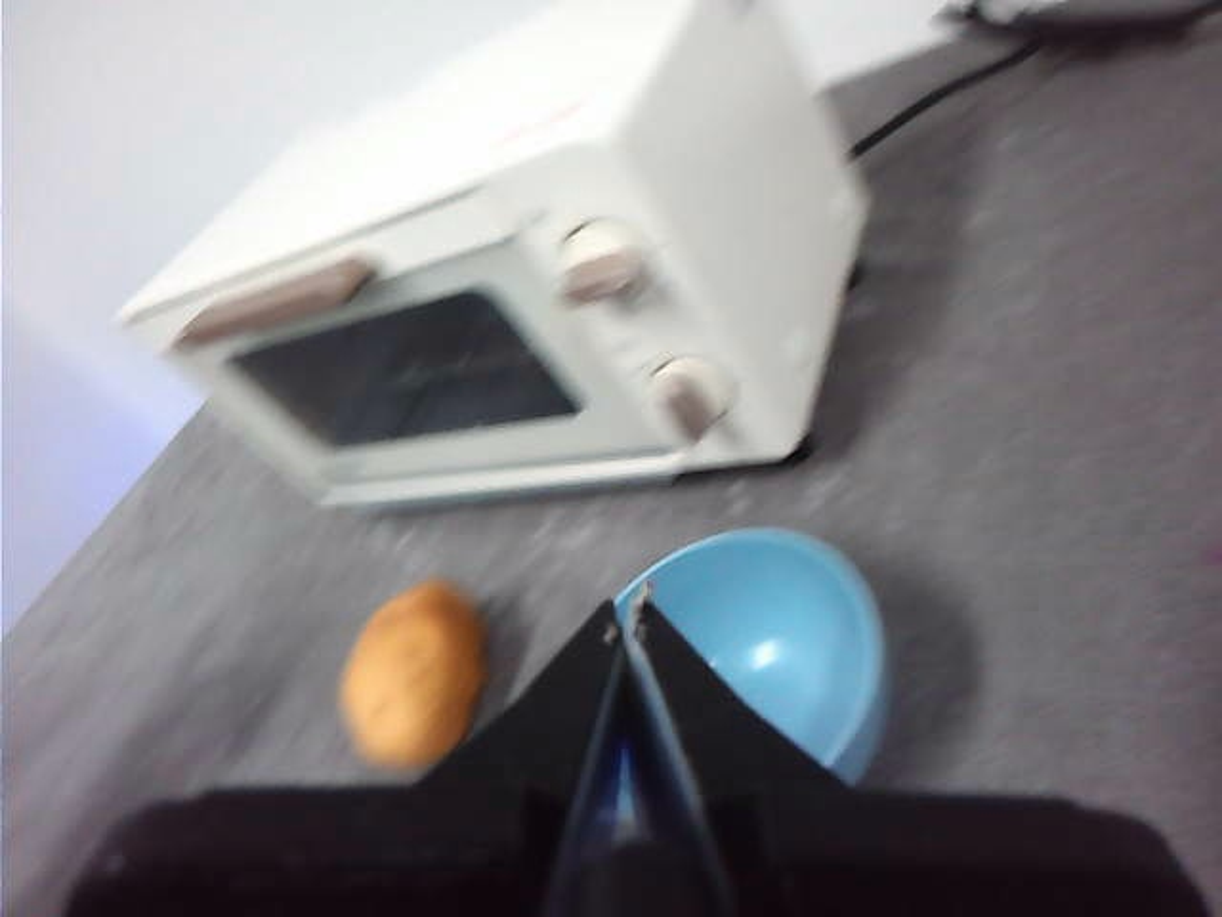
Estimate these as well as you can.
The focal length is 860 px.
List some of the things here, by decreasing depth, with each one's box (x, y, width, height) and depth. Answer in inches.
black cable: [850, 40, 193, 119], 22.9 in
orange bread roll: [340, 579, 147, 189], 15.8 in
blue bowl: [617, 529, 271, 254], 13.9 in
white toaster oven: [122, 0, 743, 504], 13.2 in

